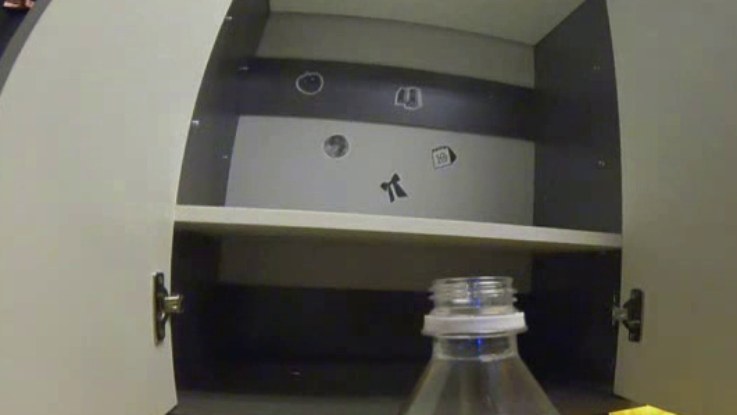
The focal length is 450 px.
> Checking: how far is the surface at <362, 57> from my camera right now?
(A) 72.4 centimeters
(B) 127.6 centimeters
(A) 72.4 centimeters
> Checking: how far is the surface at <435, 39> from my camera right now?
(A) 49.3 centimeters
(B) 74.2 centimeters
(B) 74.2 centimeters
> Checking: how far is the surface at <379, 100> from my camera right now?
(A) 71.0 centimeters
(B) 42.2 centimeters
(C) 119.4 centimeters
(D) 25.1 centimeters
(A) 71.0 centimeters
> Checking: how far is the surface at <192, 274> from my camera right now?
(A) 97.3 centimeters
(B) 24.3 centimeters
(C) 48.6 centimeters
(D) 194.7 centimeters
(C) 48.6 centimeters
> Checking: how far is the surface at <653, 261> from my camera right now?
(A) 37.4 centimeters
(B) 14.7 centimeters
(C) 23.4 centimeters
(A) 37.4 centimeters
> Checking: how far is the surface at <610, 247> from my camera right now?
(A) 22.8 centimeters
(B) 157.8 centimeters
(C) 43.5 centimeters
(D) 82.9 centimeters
(C) 43.5 centimeters
